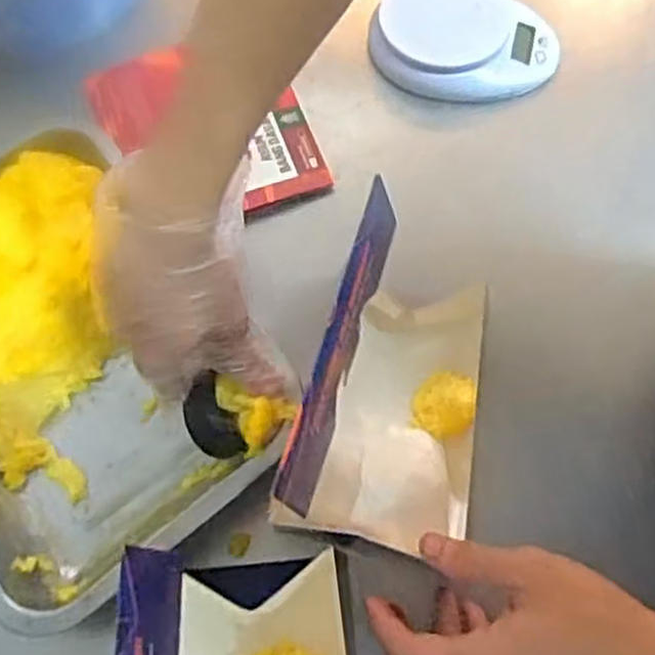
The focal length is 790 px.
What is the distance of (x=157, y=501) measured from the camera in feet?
1.721

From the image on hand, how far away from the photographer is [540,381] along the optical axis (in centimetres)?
58.3

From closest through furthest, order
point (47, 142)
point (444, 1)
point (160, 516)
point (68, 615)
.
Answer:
1. point (68, 615)
2. point (160, 516)
3. point (47, 142)
4. point (444, 1)

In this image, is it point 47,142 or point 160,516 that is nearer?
point 160,516

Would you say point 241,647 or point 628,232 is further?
point 628,232

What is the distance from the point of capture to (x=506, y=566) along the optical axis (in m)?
0.431

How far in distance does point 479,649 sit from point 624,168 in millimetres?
377

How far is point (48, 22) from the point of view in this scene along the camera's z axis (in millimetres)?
610

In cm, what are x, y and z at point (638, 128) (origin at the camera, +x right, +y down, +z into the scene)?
(25.0, -16.1, 62.4)

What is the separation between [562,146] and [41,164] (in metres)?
0.406

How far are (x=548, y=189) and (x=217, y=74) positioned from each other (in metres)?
0.346

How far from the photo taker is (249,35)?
0.351m

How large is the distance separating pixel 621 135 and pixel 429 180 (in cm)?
16.0

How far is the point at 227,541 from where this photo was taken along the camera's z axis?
1.702ft

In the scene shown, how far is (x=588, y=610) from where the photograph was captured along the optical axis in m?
0.410

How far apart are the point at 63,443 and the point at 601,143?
461mm

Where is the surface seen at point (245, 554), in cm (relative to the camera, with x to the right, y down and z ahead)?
(-5.1, 13.6, 51.9)

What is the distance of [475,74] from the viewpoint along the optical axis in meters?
0.616

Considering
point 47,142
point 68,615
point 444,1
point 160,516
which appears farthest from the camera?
point 444,1

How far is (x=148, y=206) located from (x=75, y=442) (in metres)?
0.218

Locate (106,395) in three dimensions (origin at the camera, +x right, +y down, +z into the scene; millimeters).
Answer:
(-151, 44, 551)

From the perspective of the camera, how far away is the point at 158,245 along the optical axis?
405mm
